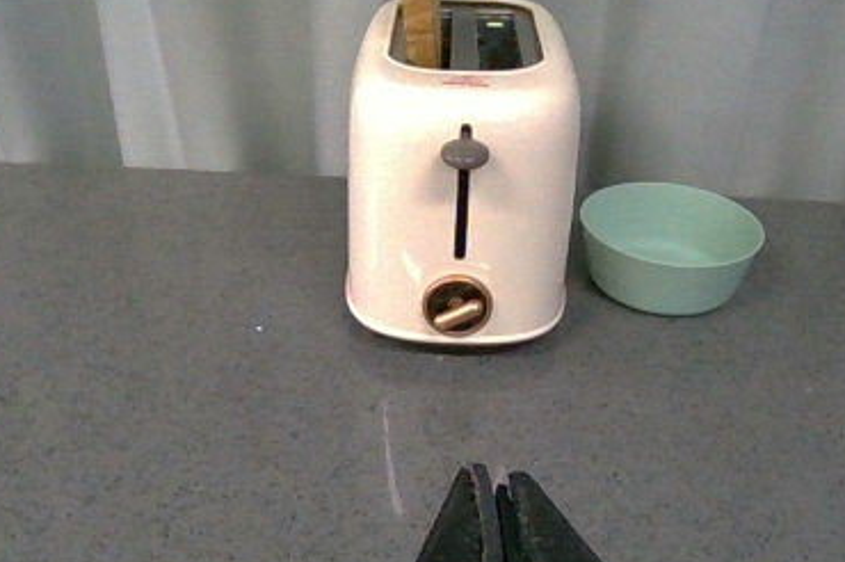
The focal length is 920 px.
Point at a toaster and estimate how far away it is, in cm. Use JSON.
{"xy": [464, 149], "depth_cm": 45.2}
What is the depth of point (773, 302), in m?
0.610
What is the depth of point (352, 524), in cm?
43.2
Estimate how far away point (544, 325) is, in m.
0.539
